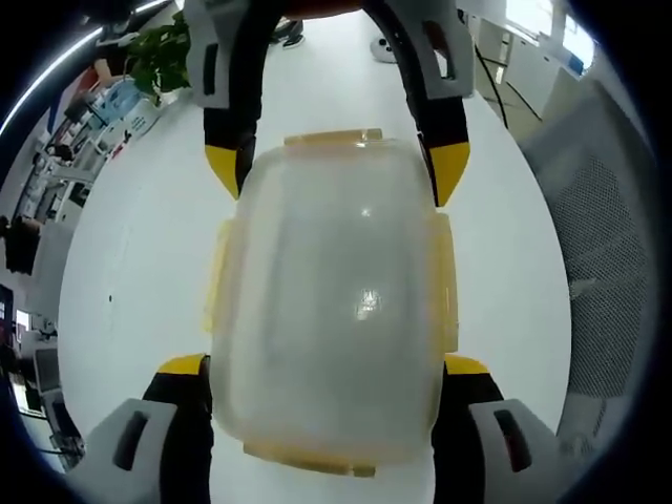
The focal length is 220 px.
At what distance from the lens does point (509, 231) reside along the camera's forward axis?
15.4 centimetres

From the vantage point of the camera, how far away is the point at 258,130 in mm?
253

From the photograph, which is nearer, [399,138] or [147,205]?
[399,138]

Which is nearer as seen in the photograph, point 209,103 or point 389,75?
point 209,103

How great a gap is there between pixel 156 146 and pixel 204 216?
333 millimetres

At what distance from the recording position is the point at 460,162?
0.09 meters

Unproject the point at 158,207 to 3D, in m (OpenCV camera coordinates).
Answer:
(-0.253, -0.068, 0.246)

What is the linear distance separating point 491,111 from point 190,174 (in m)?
0.44

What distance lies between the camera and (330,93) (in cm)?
26.0

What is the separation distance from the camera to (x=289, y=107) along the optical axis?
0.26m

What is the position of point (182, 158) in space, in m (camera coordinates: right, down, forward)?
(-0.243, -0.156, 0.276)

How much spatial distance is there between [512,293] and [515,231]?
0.193ft

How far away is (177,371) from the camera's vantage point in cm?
7.0

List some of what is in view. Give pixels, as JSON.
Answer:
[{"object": "grey mesh chair", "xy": [614, 263]}, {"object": "white table", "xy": [137, 273]}, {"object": "clear plastic container", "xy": [336, 305]}, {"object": "green plant", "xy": [162, 53]}]

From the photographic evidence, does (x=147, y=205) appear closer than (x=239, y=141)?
No

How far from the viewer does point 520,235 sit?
0.15 meters

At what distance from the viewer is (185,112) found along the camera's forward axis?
1.184ft

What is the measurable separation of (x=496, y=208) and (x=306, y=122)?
9.26 inches
